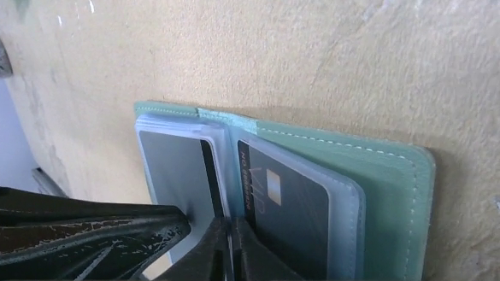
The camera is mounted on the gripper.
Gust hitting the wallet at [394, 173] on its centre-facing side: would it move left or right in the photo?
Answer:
Right.
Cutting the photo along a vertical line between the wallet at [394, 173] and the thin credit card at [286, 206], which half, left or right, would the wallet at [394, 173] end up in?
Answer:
Right.
